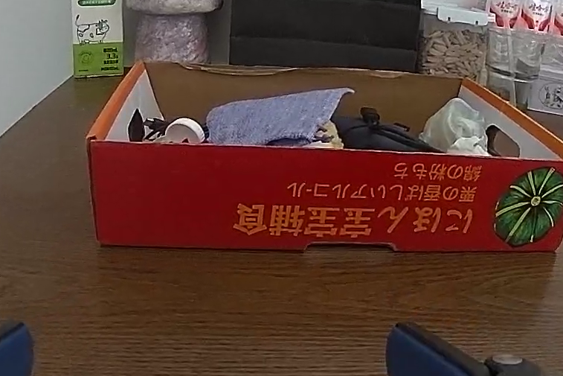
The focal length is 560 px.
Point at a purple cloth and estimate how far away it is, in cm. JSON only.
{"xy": [287, 119], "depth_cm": 37.4}
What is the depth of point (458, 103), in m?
0.443
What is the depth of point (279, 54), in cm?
71.8
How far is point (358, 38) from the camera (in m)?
0.701
